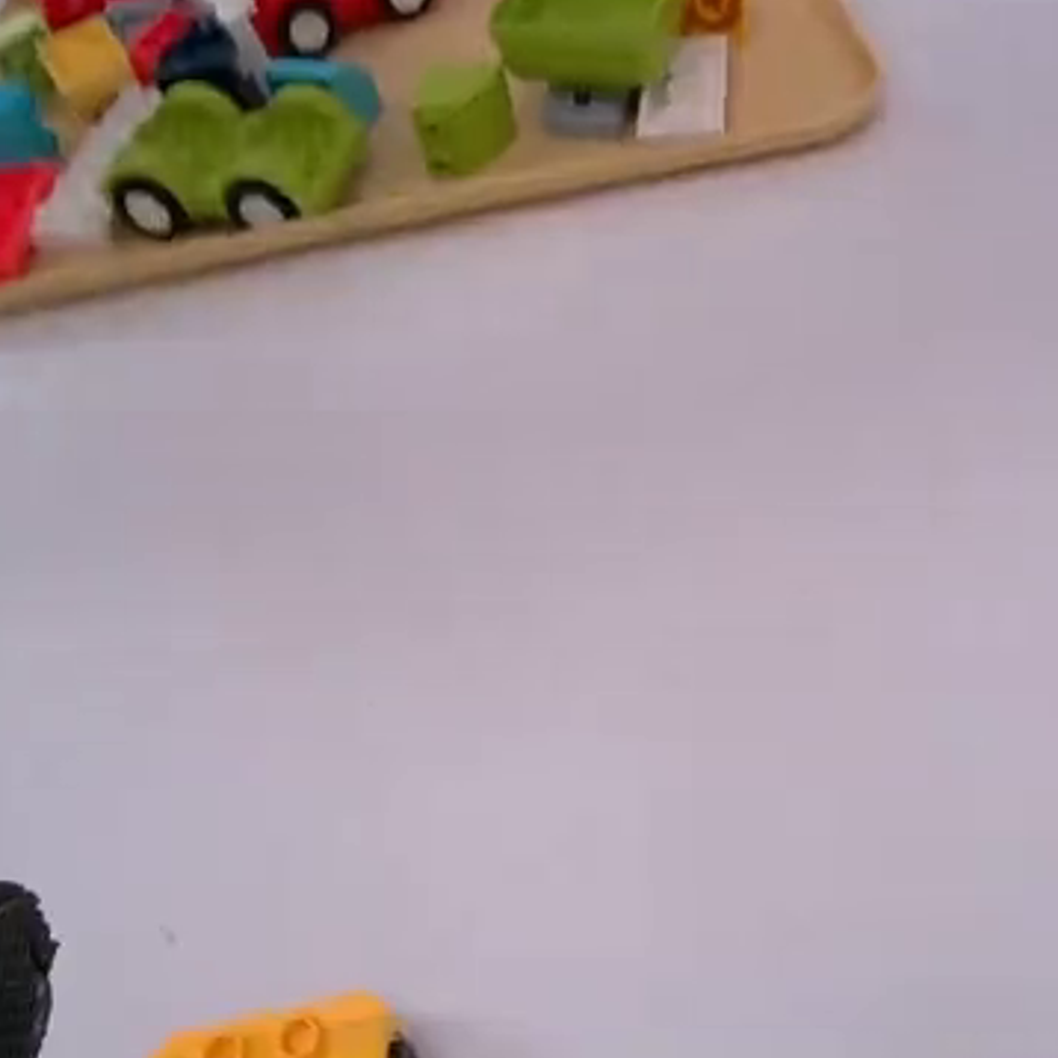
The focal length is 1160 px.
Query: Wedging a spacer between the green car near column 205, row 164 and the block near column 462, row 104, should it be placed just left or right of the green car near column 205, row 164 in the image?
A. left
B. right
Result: B. right
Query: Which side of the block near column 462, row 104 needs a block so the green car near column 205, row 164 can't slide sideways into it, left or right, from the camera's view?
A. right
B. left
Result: B. left
